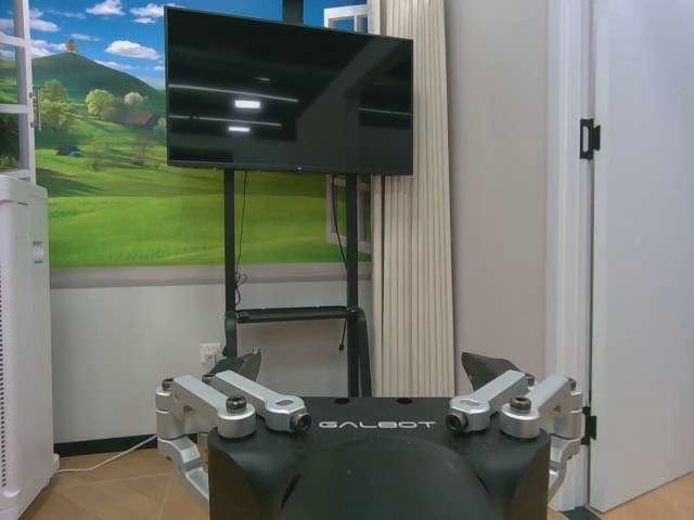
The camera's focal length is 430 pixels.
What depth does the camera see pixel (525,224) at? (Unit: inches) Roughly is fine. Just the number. 59
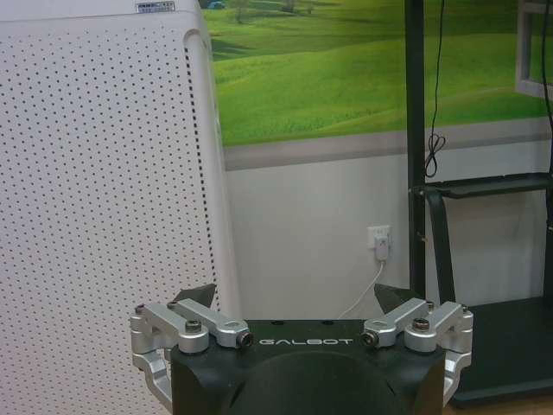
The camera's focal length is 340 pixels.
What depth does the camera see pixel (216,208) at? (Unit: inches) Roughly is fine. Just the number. 28
